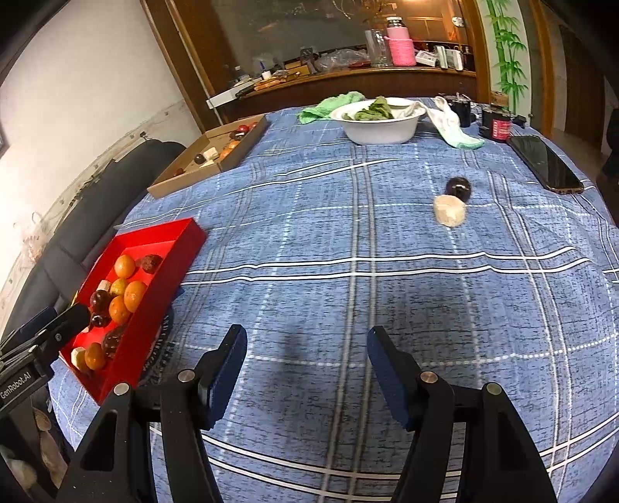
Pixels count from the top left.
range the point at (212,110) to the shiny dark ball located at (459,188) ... 153.9 centimeters
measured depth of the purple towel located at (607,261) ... no purple towel in view
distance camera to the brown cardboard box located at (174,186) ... 39.7 centimeters
